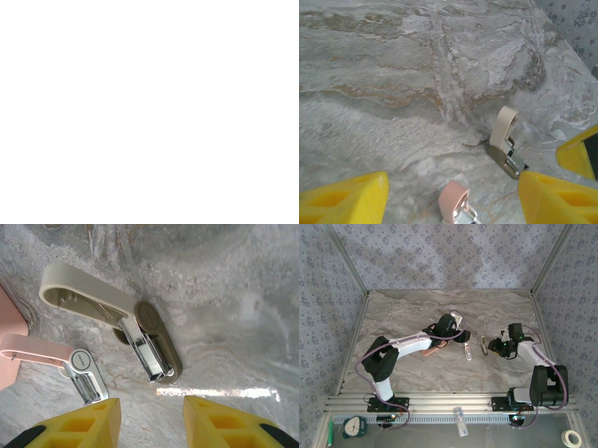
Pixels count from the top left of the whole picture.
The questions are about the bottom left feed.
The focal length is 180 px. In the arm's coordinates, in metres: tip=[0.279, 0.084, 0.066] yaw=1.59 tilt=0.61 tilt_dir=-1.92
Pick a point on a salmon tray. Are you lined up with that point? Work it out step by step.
Salmon tray: at (9, 317)
Spot straight below the gripper: (191, 368)
Gap right in the picture ≈ -0.257 m
Gap up in the picture ≈ 0.028 m
Picture right, in the arm's axes = (cos(yaw), sin(yaw)) = (cos(1.59), sin(1.59)) = (-0.019, 1.000)
Picture up, in the arm's axes = (-sin(yaw), cos(yaw)) = (-1.000, -0.019)
Move = gap right * picture right + gap up * picture up = -0.257 * (-0.019, 1.000) + 0.028 * (-1.000, -0.019) = (-0.023, -0.258) m
Target = tip + move = (0.279, 0.084) + (-0.023, -0.258) = (0.256, -0.174) m
Length of the move = sqrt((-0.023)^2 + (-0.258)^2) = 0.259 m
Lined up (within 0.02 m)? 0.259 >= 0.02, so no
